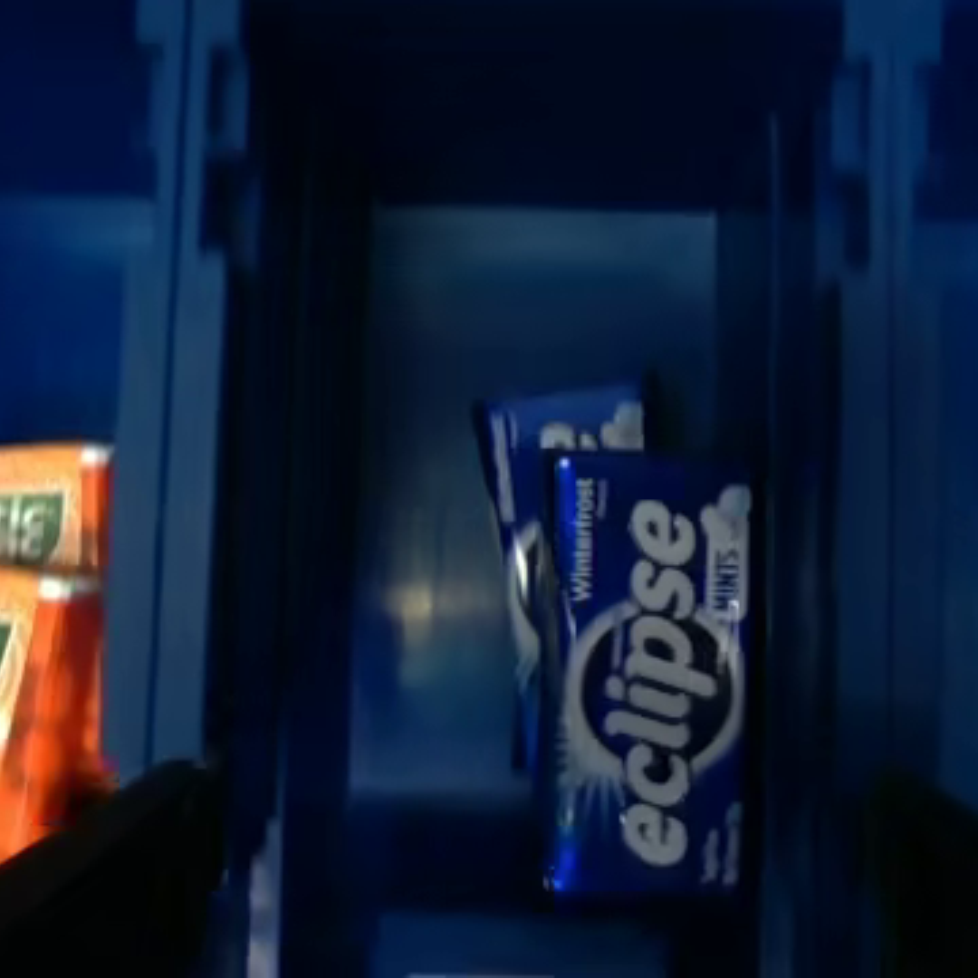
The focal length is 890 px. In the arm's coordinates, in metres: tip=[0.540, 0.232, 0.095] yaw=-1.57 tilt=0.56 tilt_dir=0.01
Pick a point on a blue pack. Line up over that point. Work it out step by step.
Blue pack: at (647, 620)
Spot straight below the gripper: (555, 696)
Offset right in the image ≈ 0.016 m
Offset up in the image ≈ 0.013 m
Image right, in the arm's axes = (cos(yaw), sin(yaw)) = (cos(-1.57), sin(-1.57)) = (0.001, -1.000)
Image up, in the arm's axes = (-sin(yaw), cos(yaw)) = (1.000, 0.001)
Move = offset right * image right + offset up * image up = 0.016 * (0.001, -1.000) + 0.013 * (1.000, 0.001) = (0.013, -0.016) m
Goal = tip + move = (0.540, 0.232) + (0.013, -0.016) = (0.553, 0.216) m
Distance to move = sqrt(0.013^2 + (-0.016)^2) = 0.021 m
Already lined up (within 0.02 m)? 0.021 >= 0.02, so no
